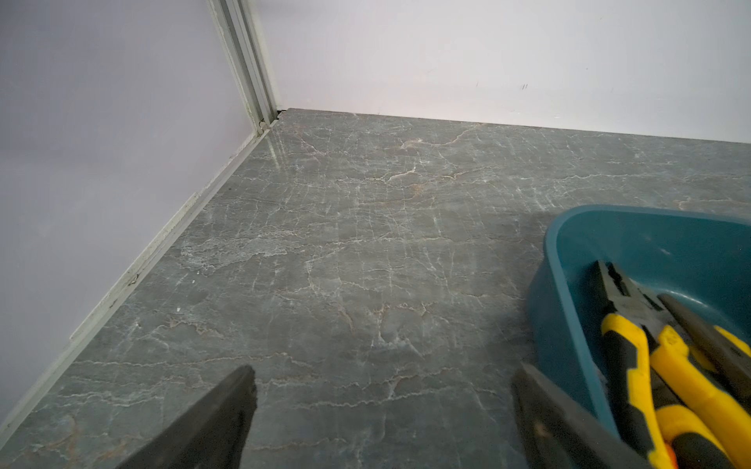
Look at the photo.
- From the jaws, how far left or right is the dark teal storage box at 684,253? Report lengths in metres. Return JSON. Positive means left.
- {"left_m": -0.215}
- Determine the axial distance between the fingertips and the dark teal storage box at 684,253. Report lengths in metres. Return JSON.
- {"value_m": 0.096}
